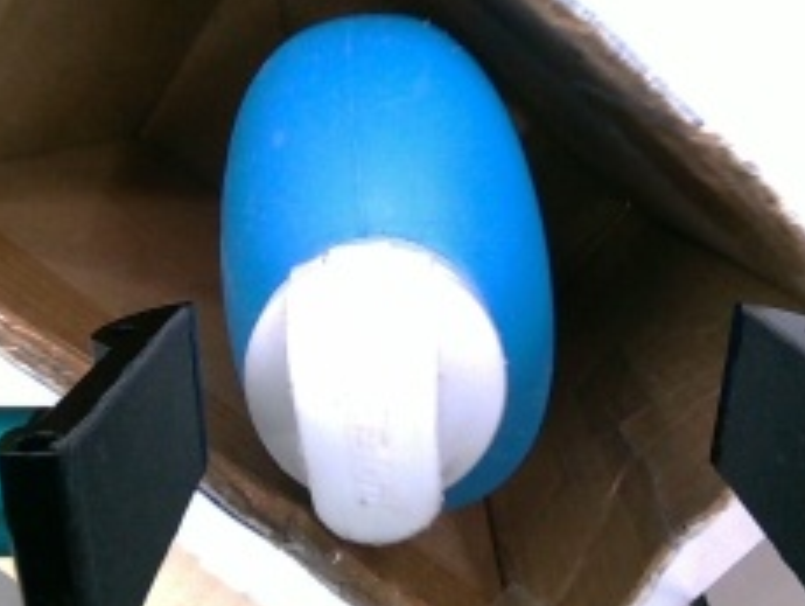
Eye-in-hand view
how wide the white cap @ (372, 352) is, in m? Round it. 0.03
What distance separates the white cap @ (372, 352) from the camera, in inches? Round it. 3
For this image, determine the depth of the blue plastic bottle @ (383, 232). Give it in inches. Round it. 4
